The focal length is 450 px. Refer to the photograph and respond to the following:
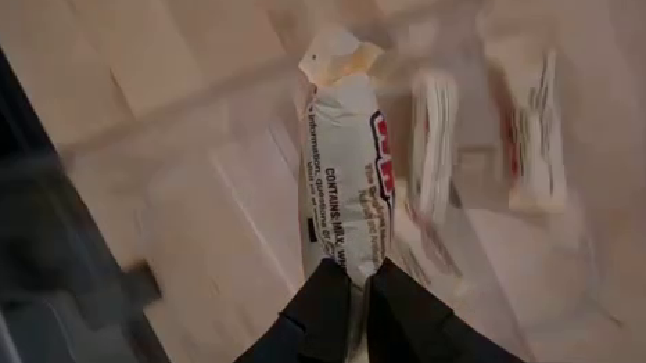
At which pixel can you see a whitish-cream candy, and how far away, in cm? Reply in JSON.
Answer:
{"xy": [340, 151], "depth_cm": 9.6}

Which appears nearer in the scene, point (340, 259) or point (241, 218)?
point (340, 259)

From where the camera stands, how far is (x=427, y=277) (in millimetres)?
238

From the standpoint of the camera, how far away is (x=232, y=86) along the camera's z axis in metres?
0.240

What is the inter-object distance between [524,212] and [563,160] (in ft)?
0.104

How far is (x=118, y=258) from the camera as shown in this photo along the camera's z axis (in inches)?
10.32

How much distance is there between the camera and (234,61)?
23.8 cm

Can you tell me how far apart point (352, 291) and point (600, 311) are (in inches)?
7.70

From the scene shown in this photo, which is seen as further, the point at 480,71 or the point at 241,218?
the point at 241,218

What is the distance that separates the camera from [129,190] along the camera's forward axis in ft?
0.840

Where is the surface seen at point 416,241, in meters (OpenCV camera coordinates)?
(0.048, 0.031, 0.235)

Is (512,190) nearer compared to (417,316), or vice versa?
(417,316)

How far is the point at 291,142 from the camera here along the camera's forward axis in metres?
0.238

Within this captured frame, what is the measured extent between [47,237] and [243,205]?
12.8cm

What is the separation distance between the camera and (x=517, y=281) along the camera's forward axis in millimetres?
231

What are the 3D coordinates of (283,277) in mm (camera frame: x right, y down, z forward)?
(-22, 53, 249)

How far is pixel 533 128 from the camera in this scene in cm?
20.4

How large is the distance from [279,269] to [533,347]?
5.42 inches
